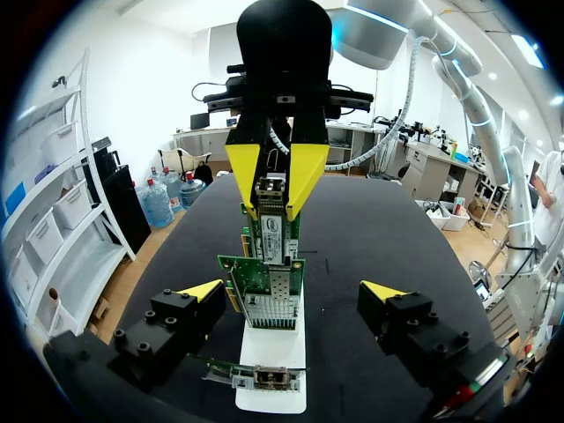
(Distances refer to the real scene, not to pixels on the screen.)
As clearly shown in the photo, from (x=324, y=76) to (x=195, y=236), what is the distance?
1.227 ft

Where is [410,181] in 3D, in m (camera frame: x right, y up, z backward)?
(1.300, 0.365, -1.699)

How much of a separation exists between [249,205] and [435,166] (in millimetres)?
2076

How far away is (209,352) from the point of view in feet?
0.571

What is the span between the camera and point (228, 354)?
175 millimetres

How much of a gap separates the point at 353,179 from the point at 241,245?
47.5cm

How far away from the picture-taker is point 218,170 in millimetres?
2739

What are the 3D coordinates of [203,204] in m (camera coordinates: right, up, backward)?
(-0.240, 0.029, -0.467)

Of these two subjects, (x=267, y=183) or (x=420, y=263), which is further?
(x=420, y=263)

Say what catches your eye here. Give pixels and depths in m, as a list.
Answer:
- holder [270, 356]: 0.177 m
- cards [263, 284]: 0.146 m

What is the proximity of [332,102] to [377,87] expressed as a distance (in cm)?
308.8

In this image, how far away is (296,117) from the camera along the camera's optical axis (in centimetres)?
12.8

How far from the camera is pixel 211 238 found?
0.360m

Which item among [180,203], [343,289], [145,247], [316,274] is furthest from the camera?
[180,203]

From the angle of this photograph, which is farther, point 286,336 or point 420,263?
point 420,263

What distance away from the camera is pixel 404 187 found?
1.792 m

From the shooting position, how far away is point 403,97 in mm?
2103

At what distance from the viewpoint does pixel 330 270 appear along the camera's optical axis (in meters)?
0.303
